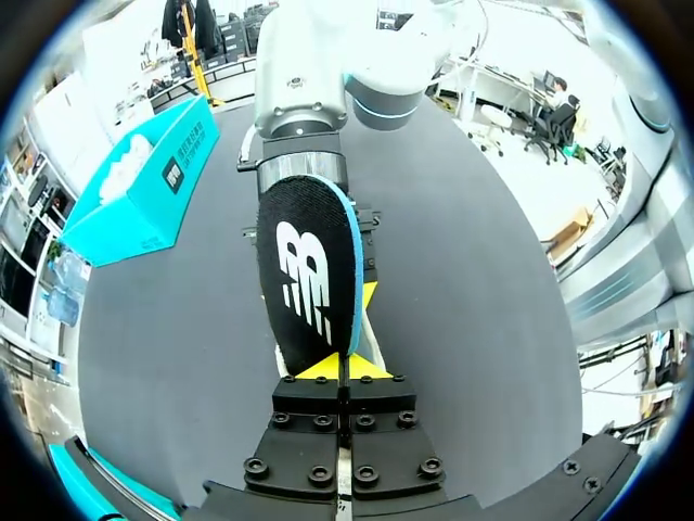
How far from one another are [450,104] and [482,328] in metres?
3.30

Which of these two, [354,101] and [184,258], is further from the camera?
[184,258]

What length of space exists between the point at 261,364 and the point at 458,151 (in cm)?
55.7

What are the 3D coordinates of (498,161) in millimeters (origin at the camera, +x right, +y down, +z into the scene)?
(1508, -1035, 1717)

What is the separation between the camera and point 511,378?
220 millimetres

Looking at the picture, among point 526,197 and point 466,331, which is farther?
point 526,197

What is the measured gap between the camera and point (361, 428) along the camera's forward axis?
6.1 cm

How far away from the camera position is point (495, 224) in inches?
13.25

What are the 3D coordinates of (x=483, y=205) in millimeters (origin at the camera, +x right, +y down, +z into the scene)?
(253, -111, 356)

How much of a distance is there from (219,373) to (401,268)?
0.27 metres

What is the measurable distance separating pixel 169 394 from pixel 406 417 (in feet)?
1.04

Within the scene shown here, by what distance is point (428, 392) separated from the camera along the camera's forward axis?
0.22 metres

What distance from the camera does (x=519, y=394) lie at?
0.21 metres

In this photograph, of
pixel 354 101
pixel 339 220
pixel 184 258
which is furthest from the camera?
pixel 184 258

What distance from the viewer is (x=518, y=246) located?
0.32 metres

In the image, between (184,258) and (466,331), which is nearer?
(466,331)

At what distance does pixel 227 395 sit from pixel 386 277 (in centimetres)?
25.0

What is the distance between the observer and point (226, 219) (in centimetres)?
33.4

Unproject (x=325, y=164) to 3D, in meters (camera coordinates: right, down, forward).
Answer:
(-0.013, -0.066, 0.138)

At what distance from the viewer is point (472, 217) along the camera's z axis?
1.117 feet

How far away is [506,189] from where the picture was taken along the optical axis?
385mm

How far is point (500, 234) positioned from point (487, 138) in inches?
88.66

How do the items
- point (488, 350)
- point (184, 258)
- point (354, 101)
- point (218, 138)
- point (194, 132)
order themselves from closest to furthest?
point (488, 350) < point (354, 101) < point (184, 258) < point (194, 132) < point (218, 138)
